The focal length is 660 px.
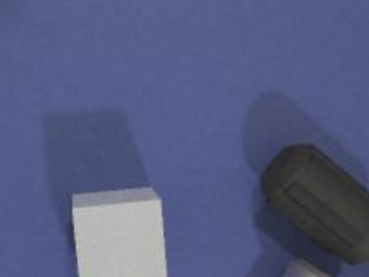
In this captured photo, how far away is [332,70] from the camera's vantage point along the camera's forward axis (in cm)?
23.7

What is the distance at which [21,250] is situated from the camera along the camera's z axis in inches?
8.77

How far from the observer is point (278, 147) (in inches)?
9.27

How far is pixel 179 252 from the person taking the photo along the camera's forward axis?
0.232 metres
